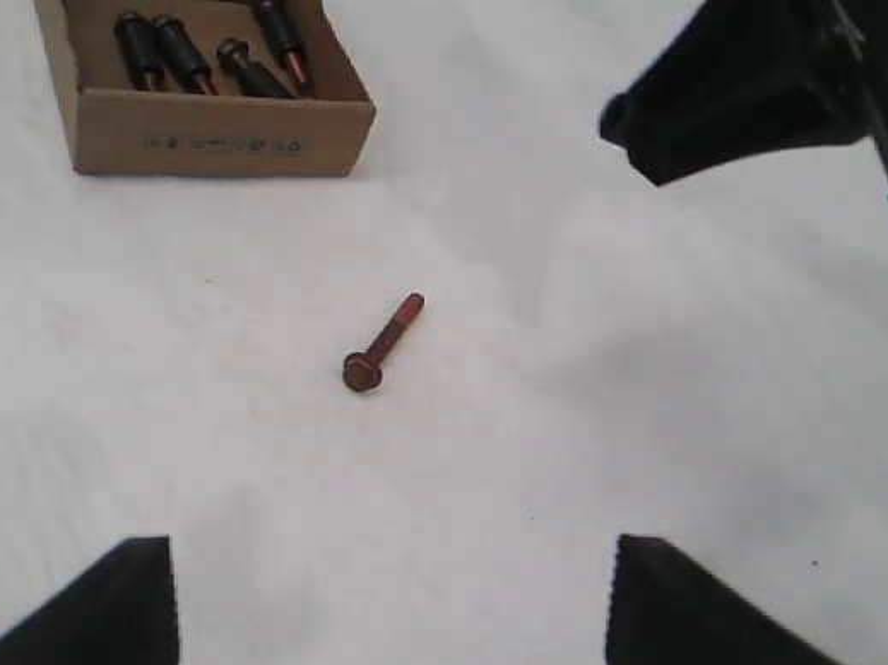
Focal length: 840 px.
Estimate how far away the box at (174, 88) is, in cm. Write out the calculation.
True size ≈ 15.3 cm
Opposite edges: (55, 88), (365, 88)
Size in pixels = 365 − 55 = 310 px
Distance = focal length × true size ÷ size in pixels = 840 × 15.3 ÷ 310 = 41.5 cm
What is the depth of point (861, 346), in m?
0.551
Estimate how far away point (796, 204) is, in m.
0.614
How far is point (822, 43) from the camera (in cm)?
23.3
